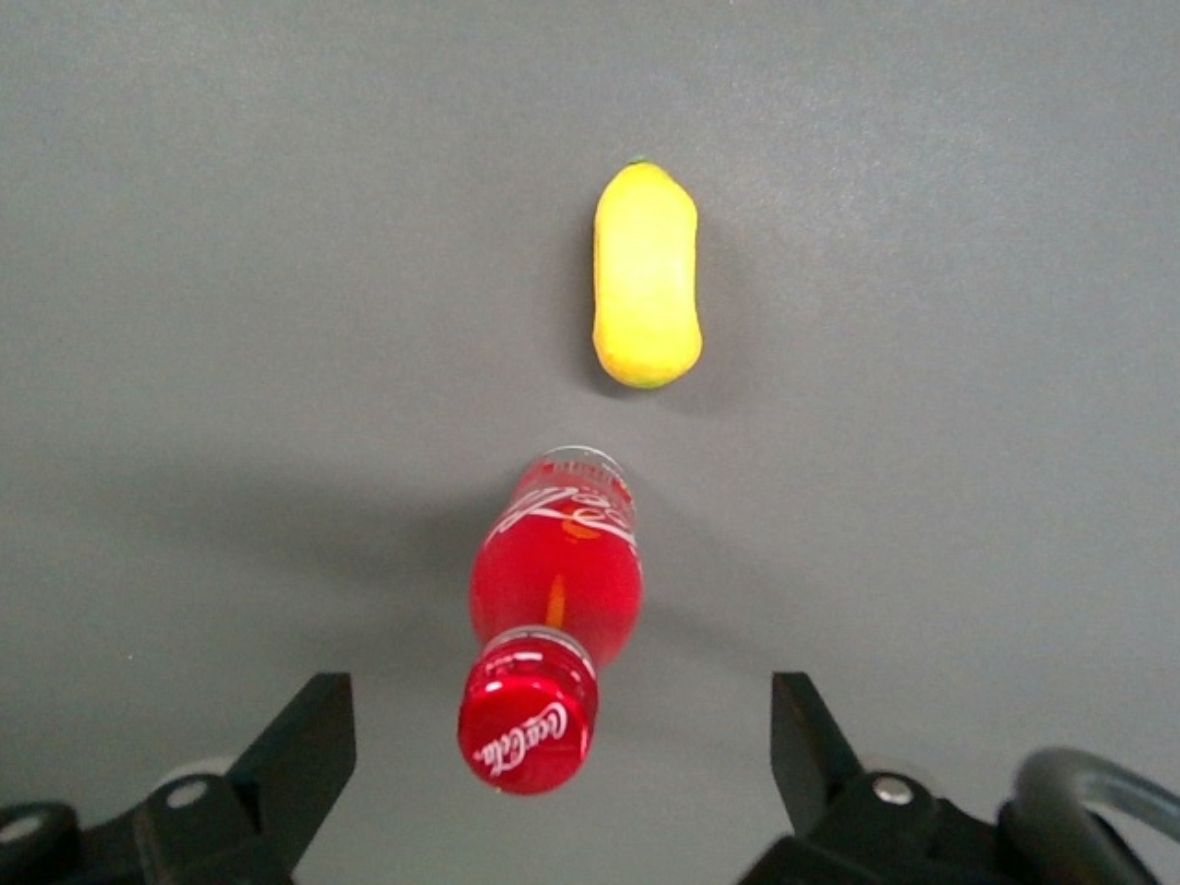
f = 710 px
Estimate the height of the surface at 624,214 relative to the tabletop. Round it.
4 centimeters.
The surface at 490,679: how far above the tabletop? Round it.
18 centimeters.
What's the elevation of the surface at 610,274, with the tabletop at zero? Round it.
5 centimeters.
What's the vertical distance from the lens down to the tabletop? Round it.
31 centimeters.
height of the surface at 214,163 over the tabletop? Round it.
0 centimeters.
